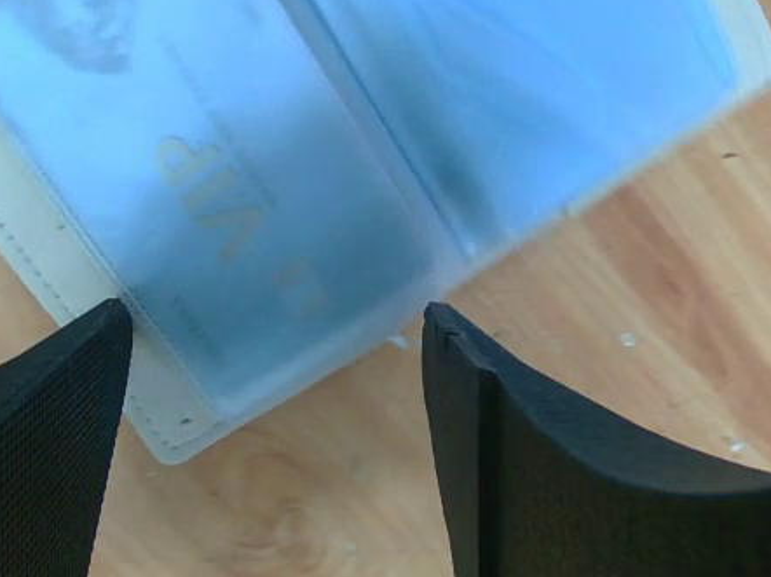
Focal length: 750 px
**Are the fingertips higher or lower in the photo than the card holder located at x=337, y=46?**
In the photo, the fingertips appear lower than the card holder located at x=337, y=46.

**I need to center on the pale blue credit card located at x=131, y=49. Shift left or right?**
The answer is left.

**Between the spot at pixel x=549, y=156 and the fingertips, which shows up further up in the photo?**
The spot at pixel x=549, y=156 is further up in the photo.

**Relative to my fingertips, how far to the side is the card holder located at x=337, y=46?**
Best guess: 12 mm right.

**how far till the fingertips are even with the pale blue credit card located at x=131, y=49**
It's 35 mm.

